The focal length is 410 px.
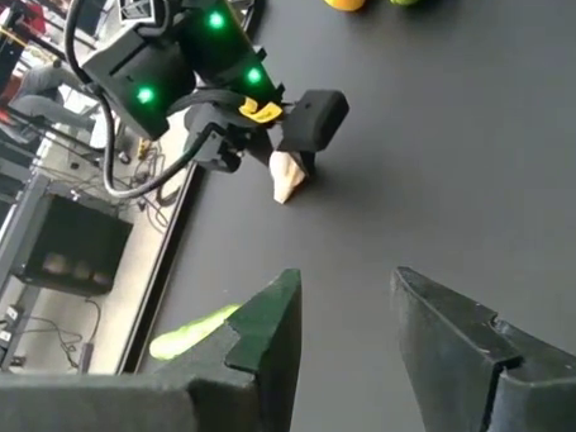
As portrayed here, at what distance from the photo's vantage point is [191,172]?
0.63 metres

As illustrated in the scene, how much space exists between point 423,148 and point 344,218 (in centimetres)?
10.5

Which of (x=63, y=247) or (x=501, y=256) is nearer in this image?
(x=501, y=256)

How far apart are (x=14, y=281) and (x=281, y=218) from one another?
264.8 centimetres

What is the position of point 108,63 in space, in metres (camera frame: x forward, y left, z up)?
(0.312, 0.134, 0.114)

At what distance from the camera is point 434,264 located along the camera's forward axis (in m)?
0.34

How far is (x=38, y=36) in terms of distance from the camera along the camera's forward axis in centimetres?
279.5

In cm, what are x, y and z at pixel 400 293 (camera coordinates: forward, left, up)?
(9.5, -2.6, -1.8)

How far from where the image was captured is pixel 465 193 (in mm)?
351

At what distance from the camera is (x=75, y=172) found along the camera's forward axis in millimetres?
3362

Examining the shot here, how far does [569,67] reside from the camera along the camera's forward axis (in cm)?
33.0

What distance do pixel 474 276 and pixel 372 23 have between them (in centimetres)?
35.2

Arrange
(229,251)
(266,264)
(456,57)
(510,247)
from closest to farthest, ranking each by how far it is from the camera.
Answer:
(510,247) < (456,57) < (266,264) < (229,251)

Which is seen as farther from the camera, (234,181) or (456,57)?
(234,181)

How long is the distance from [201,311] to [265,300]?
1.508 ft

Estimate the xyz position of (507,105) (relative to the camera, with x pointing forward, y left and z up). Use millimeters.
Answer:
(354, -194, 98)

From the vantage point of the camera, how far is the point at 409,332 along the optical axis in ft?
0.29

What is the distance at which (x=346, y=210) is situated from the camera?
42.9 centimetres

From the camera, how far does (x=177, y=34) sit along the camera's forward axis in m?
0.34

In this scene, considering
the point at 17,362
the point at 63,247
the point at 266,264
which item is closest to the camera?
the point at 266,264

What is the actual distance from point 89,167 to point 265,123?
3375 millimetres

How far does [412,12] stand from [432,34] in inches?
2.13

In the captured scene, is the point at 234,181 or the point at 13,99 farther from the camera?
the point at 13,99
